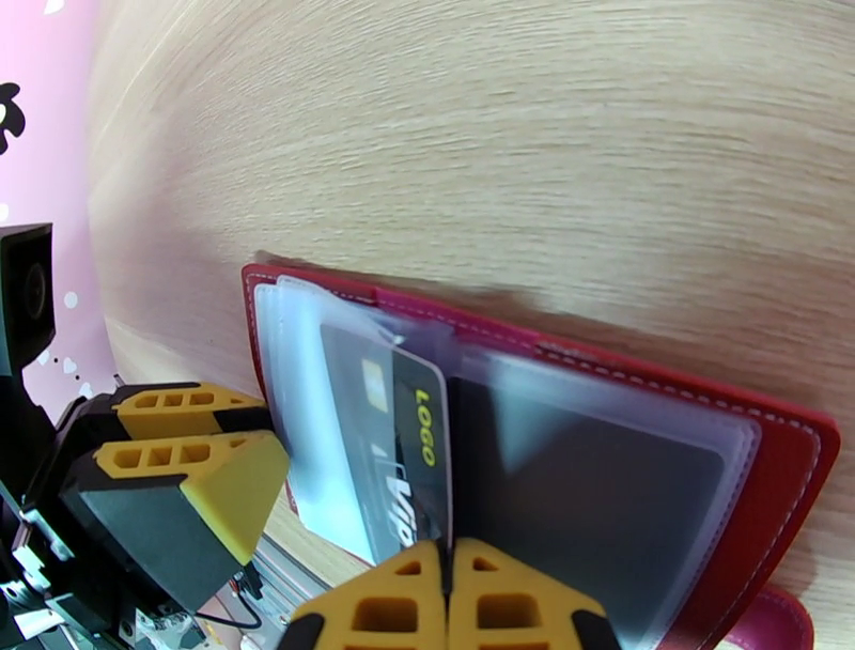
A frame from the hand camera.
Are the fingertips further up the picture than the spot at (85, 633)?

Yes.

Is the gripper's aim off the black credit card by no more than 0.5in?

no

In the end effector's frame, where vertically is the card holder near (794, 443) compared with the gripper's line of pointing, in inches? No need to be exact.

Shift 2in up to line up.

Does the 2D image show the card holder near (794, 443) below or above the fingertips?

The card holder near (794, 443) appears above the fingertips in the 2D image.

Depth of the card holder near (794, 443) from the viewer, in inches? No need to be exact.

Around 2in.

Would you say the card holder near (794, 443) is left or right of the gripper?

For the card holder near (794, 443), it's right.

